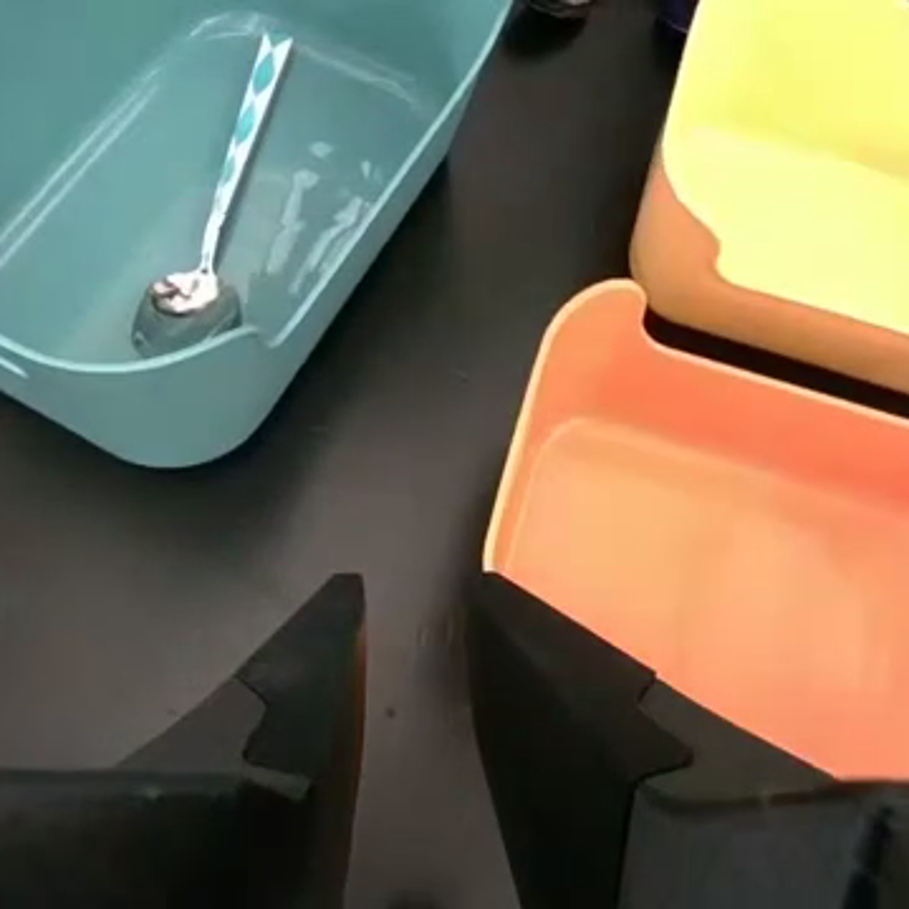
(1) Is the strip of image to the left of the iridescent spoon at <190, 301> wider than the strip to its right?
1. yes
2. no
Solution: 2. no
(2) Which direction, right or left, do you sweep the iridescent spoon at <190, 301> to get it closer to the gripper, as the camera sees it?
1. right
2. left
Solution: 1. right
